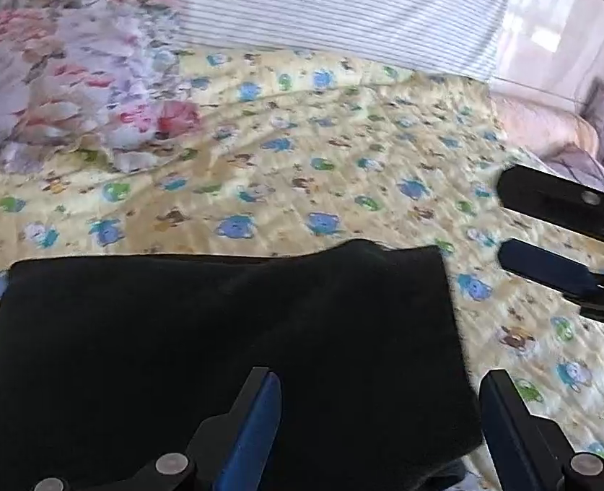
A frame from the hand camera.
Operator: Of the two, point x=413, y=235 and point x=259, y=432, which one is farther back?
Robot: point x=413, y=235
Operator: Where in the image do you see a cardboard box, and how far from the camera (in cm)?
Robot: Not in the image.
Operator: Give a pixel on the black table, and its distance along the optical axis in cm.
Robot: Not in this picture.
Operator: Locate a bed and estimate the distance from the camera (cm).
Robot: x=317, y=153, 48.1cm
